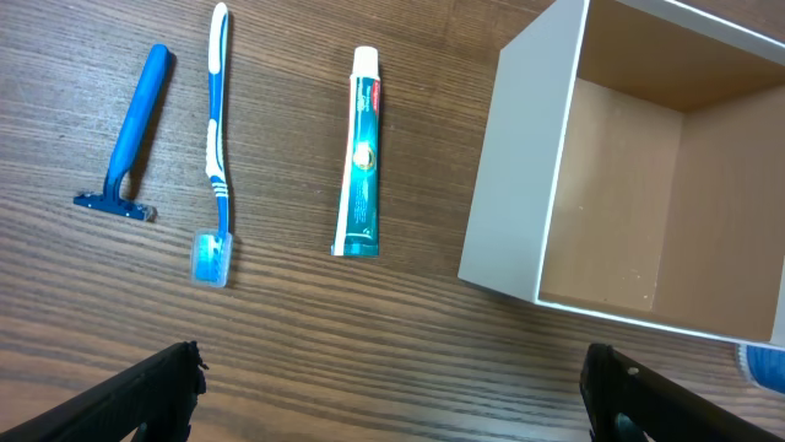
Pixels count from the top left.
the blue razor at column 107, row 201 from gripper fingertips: 23.6 cm.
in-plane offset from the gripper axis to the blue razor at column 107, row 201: Left 17.7 cm; down 2.4 cm.
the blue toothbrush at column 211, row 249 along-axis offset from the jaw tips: 14.8 cm.
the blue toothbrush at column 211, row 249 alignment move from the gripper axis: Left 11.5 cm; down 5.5 cm.
